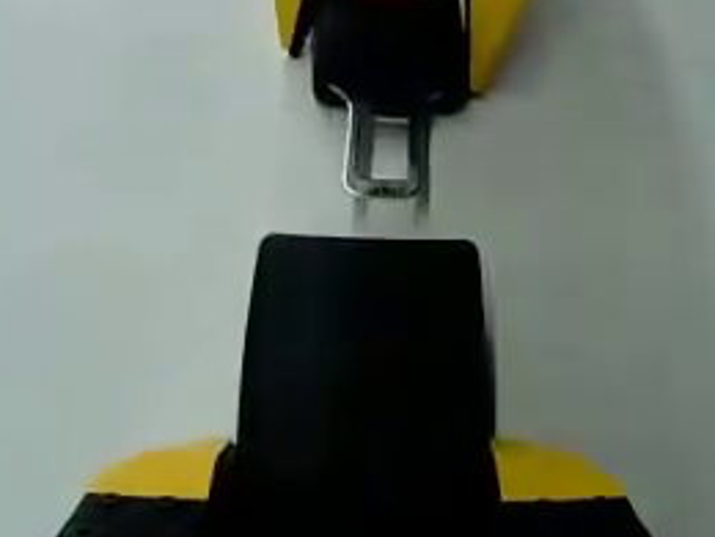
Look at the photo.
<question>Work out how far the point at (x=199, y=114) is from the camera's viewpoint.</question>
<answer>0.193 m.</answer>
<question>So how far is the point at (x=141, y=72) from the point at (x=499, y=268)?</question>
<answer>0.150 m.</answer>
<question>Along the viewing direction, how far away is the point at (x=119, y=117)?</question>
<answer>0.193 m.</answer>
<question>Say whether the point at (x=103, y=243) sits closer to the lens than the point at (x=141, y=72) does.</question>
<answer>Yes.</answer>
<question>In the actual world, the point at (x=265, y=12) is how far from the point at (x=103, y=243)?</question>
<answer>0.122 m.</answer>
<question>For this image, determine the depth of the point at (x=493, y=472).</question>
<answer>0.101 m.</answer>
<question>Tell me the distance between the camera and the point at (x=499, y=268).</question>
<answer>0.162 m.</answer>
